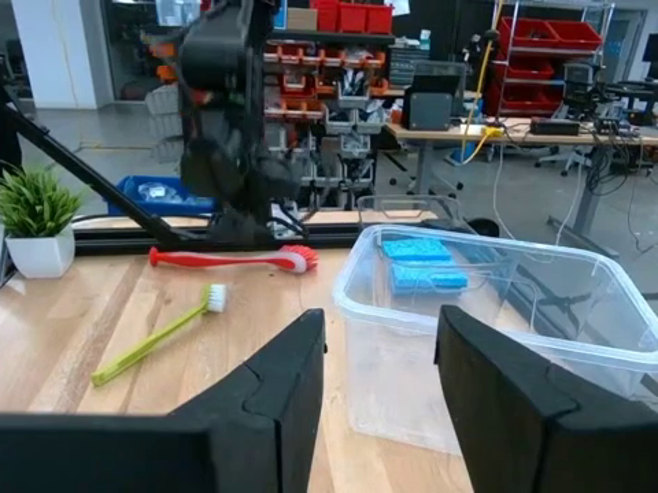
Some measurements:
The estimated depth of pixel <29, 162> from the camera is 664 mm.
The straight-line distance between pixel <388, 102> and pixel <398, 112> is 175 mm.
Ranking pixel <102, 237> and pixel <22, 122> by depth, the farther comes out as pixel <102, 237>.
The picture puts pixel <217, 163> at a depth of 456 mm.
